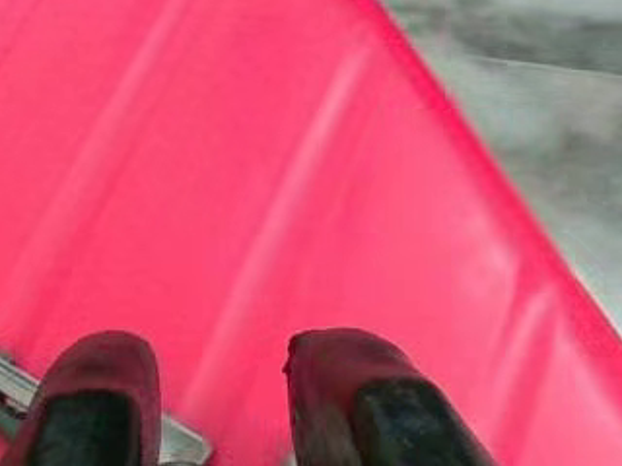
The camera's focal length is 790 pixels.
<question>Distance of the surface at (181,185) from the lens (mm)? No need to be exact.</question>
<answer>168 mm</answer>
<question>Measure the straight-line distance from the surface at (183,278) to the surface at (572,214). Report lengths in mm. No need to be exact.</question>
<answer>559 mm</answer>
<question>Do you think the surface at (471,30) or the surface at (479,144) is closer to the camera?</question>
<answer>the surface at (479,144)</answer>
